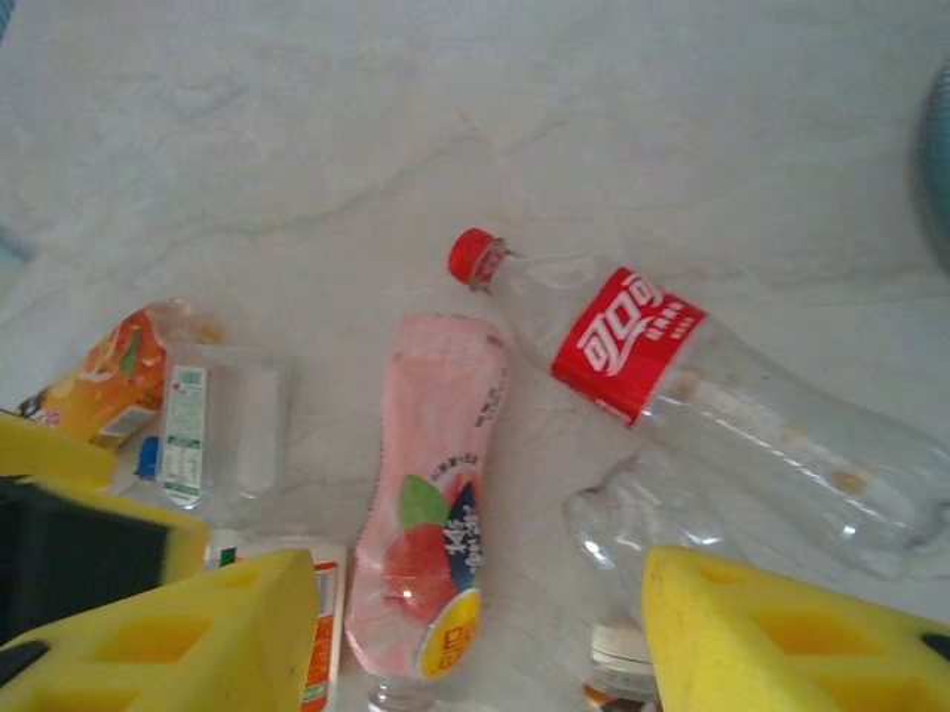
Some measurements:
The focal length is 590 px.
Reading this photo left to right like a line of text, which comes first, the pink bottle at pixel 432,497 or the red-labelled bottle at pixel 713,402?
=> the pink bottle
Does nudging the pink bottle at pixel 432,497 toward the left edge of the picture mean closing in on the red-labelled bottle at pixel 713,402 sideways?
=> no
